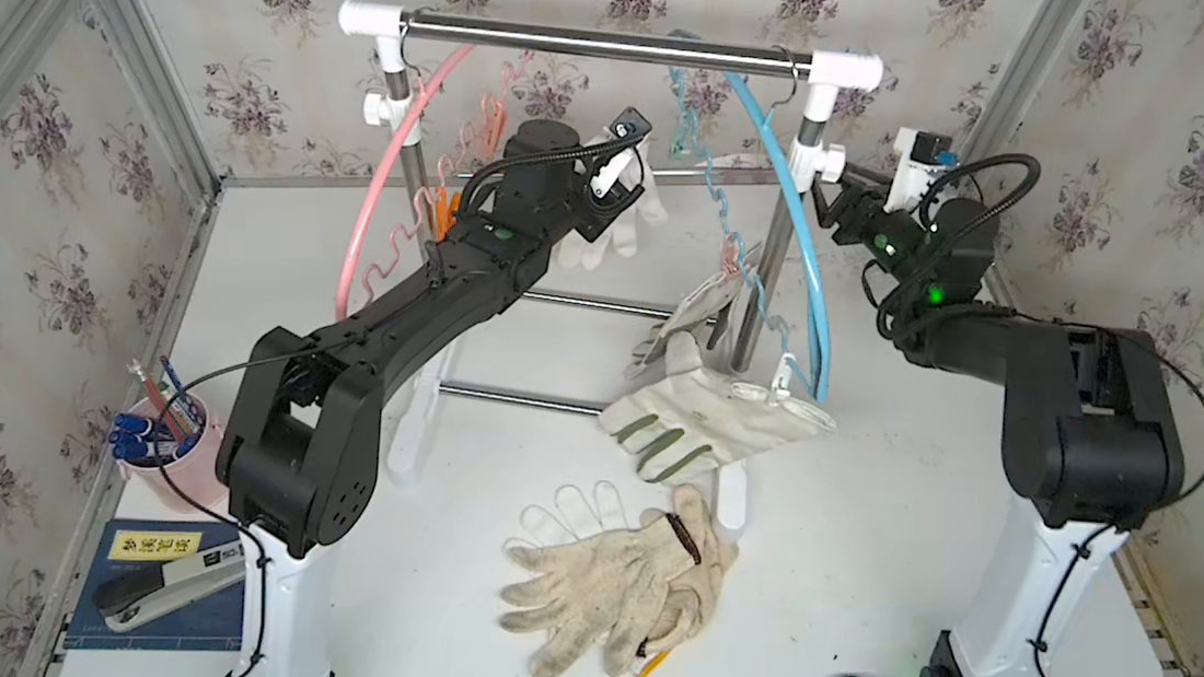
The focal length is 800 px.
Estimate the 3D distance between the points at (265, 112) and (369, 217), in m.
0.601
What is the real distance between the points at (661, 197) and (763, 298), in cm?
18.8
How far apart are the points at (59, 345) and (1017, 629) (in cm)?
101.2
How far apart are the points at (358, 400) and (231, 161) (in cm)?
86.5
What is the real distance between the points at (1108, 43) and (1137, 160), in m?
0.156
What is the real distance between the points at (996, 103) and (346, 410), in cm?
106.1
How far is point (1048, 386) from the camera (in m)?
0.552
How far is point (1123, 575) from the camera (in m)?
0.874
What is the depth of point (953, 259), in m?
0.753
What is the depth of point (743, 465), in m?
0.895
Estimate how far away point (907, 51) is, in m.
1.128
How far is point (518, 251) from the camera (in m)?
0.689
